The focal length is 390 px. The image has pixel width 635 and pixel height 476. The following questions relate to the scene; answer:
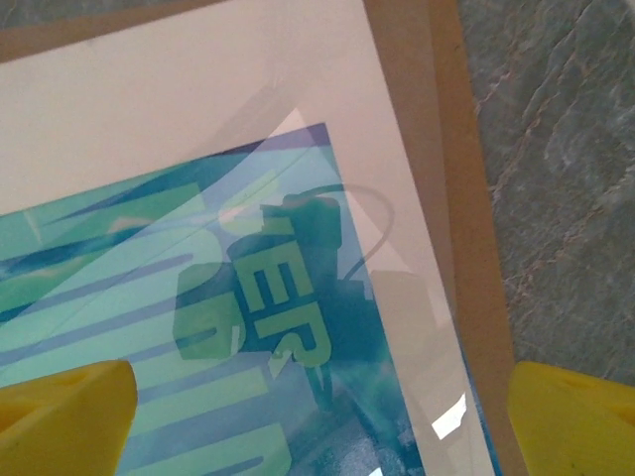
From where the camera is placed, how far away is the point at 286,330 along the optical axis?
141mm

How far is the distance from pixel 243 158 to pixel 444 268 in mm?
84

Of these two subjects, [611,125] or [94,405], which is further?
[611,125]

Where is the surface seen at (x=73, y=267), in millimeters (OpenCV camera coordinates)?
(-88, 12, 137)

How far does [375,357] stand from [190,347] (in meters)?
0.068

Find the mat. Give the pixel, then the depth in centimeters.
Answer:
[198,109], 13.7 centimeters

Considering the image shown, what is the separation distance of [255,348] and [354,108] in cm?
9.4

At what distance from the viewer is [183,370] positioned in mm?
140

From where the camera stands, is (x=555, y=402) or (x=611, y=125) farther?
(x=611, y=125)

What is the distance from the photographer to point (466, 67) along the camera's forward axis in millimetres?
142

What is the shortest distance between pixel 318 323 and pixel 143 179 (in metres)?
0.081

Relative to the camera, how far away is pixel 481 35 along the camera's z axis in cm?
14.3

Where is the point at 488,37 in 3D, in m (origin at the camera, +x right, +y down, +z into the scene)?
(0.062, -0.074, 0.143)

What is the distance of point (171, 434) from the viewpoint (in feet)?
0.463

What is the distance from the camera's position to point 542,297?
0.147m

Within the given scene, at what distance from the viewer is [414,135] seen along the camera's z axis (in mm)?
141

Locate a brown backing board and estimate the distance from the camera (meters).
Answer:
(459, 148), 0.142 meters

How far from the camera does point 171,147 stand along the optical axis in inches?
5.40
